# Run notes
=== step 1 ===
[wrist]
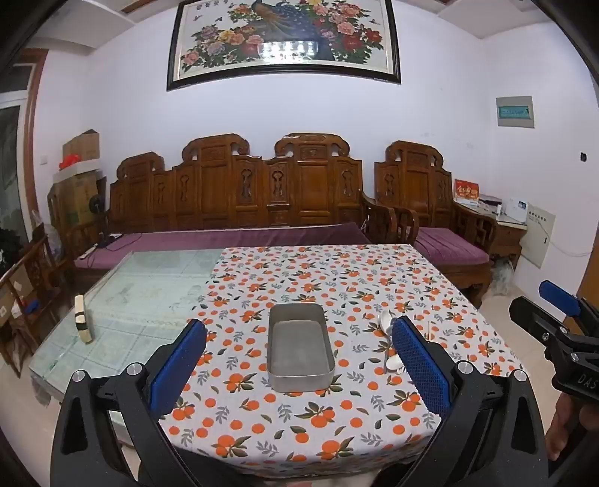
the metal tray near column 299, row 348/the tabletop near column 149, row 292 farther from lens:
tabletop
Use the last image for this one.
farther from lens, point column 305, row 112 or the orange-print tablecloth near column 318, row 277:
point column 305, row 112
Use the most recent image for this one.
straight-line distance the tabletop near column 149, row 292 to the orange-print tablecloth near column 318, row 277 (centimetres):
57.8
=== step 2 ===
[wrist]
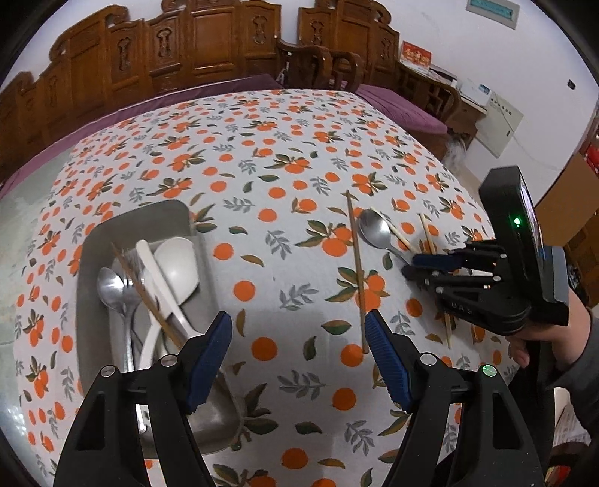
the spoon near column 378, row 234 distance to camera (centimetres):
25.1
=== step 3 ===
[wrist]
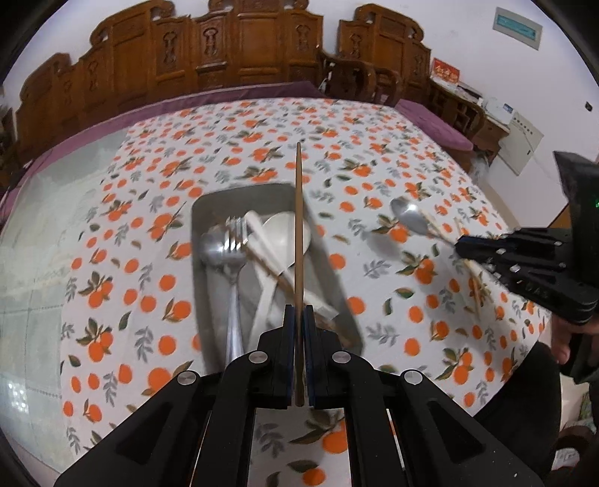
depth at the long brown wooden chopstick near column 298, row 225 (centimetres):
15.9
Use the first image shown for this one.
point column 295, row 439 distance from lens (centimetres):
28.3
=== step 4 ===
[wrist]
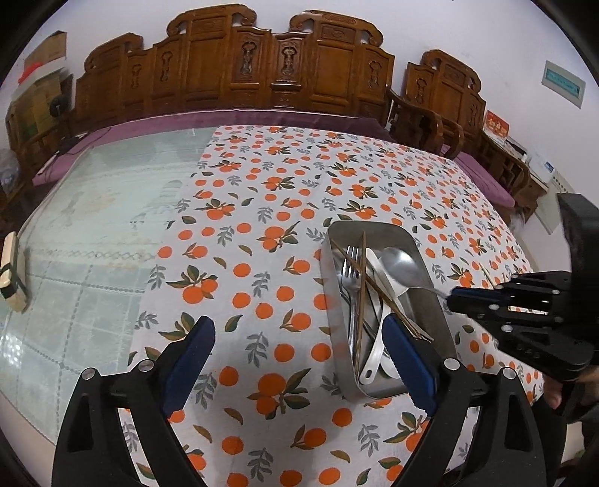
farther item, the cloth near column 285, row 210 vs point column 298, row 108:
point column 298, row 108
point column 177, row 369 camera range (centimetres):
7.3
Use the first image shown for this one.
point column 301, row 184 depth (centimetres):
154.1
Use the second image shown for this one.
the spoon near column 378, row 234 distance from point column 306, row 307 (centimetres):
11.8
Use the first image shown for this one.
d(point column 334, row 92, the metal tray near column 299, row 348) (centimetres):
163.9
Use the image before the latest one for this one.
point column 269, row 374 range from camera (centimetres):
7.3
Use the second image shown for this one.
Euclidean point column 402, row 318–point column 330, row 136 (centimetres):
34.2
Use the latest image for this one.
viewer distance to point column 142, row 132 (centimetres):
81.9
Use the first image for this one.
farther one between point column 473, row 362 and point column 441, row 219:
point column 441, row 219
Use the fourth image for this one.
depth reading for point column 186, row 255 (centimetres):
28.7
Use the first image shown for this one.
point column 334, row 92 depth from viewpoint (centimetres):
134.4
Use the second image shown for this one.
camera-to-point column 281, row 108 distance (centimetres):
44.5
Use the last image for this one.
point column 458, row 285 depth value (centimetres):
31.3
